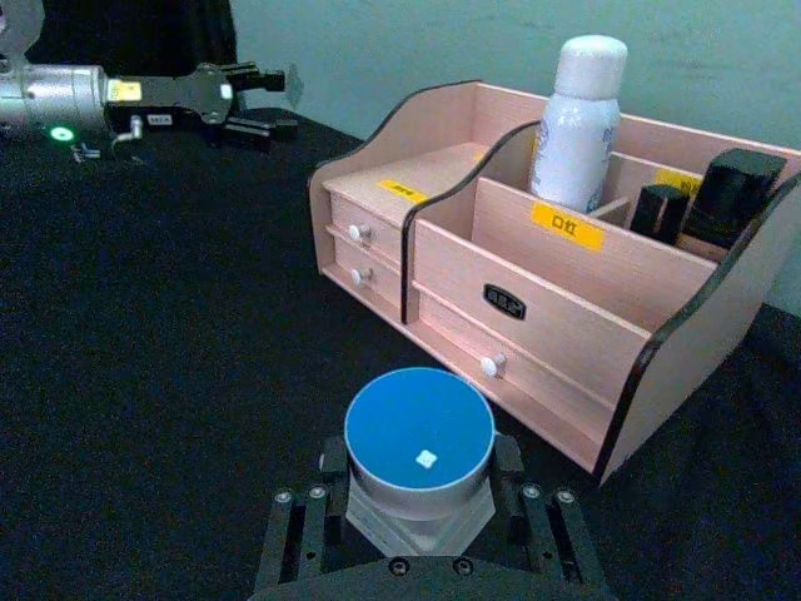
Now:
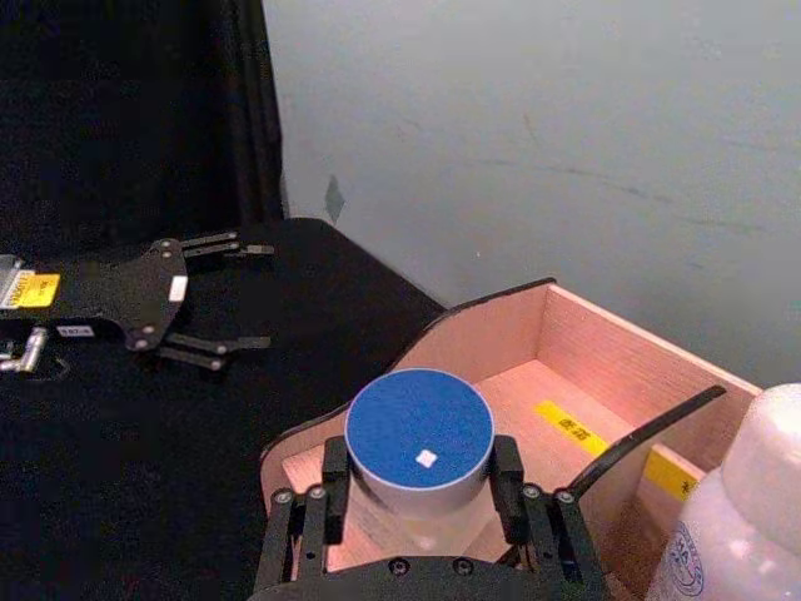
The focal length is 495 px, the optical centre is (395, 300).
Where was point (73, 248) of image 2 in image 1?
hidden
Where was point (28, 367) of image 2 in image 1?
[136, 136]
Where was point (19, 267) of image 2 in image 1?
[107, 77]
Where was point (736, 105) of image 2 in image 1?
out of view
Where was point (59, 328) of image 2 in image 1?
[149, 117]
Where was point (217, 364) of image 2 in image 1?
[266, 134]
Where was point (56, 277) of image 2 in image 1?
[137, 83]
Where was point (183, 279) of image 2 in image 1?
[228, 86]
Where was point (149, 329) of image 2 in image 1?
[215, 113]
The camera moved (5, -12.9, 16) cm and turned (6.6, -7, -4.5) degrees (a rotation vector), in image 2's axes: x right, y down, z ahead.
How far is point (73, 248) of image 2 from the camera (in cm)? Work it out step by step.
Same point in image 1: hidden, so can't triangulate
Depth by eye ≈ 81.4 cm
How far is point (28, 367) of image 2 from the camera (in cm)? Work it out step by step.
Same point in image 1: (136, 136)
Lens distortion: small
With the camera's turn undone = (136, 136) rotated by (-6.6, 7, 4.5) degrees = (226, 188)
Disparity in x = 226 - 28 = 198 px
Pixels from centre = 226 - 395 = -169 px
Depth = (focal length × move right - pixels from centre × move ahead) / disparity = (495 × 5 - (-169) × 16) / 198 = (2475 - (-2704)) / 198 = 5179 / 198 = 26.2 cm
